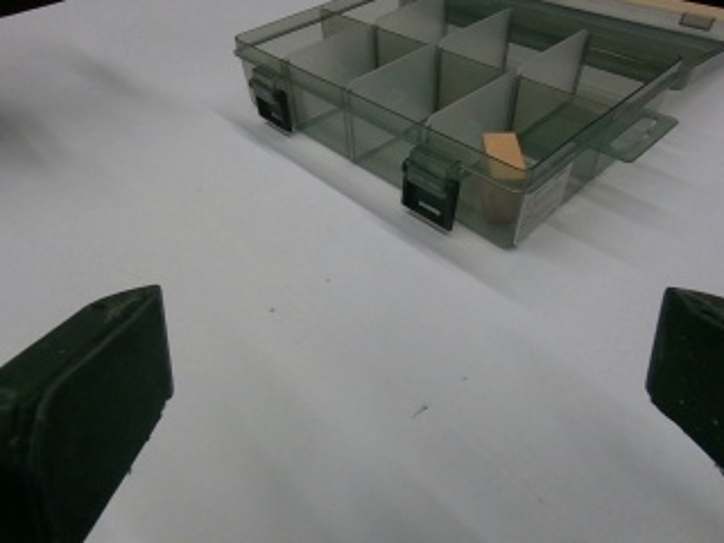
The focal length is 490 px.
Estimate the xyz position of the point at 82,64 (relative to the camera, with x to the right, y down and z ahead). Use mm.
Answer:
(-210, -156, 368)

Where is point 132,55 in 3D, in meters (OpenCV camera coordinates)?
(-0.175, -0.165, 0.373)

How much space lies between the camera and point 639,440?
14.7 cm

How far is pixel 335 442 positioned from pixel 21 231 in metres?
0.19

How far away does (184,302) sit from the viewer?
7.75 inches

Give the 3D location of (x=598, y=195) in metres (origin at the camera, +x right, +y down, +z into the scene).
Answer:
(0.109, -0.035, 0.226)

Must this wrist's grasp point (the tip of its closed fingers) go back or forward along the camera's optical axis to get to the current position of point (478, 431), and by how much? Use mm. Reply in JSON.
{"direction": "forward", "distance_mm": 40}

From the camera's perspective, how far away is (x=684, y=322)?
0.255 feet

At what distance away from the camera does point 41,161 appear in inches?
10.90

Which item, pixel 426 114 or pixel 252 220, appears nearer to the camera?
pixel 252 220

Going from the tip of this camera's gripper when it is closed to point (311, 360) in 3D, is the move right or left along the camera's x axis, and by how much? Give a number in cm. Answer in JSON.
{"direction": "left", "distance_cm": 2.7}

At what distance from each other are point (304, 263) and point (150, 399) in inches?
5.25

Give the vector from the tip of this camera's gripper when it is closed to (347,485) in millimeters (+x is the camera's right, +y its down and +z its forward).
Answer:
(-13, 56, 31)

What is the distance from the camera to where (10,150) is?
0.29 metres

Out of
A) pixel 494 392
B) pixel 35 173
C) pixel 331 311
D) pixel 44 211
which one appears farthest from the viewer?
pixel 35 173

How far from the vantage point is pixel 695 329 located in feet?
0.25

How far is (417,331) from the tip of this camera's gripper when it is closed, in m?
0.07

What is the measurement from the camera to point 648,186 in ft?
0.75

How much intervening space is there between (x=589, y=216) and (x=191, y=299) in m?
0.17

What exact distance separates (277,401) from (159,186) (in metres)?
0.14

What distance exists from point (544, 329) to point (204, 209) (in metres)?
0.16

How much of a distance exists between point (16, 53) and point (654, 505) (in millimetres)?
502

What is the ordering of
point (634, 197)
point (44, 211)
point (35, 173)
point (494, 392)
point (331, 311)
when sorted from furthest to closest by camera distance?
point (35, 173) > point (44, 211) > point (634, 197) > point (331, 311) > point (494, 392)

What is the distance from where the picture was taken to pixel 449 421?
15.5 cm

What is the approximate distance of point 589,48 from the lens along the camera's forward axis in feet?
0.84

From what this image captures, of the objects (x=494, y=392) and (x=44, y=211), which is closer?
(x=494, y=392)

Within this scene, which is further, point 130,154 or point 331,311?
point 130,154
